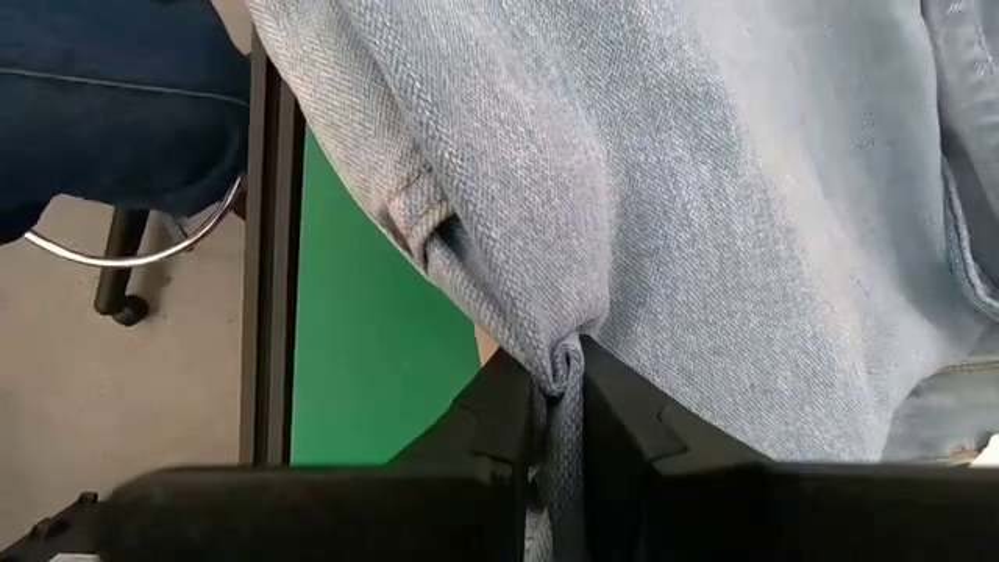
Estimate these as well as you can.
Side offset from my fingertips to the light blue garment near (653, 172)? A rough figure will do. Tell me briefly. Around 3 cm to the right.
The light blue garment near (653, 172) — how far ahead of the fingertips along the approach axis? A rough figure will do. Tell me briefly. Something like 3 cm.
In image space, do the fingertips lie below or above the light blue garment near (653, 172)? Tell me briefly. The fingertips appear below the light blue garment near (653, 172) in the image.
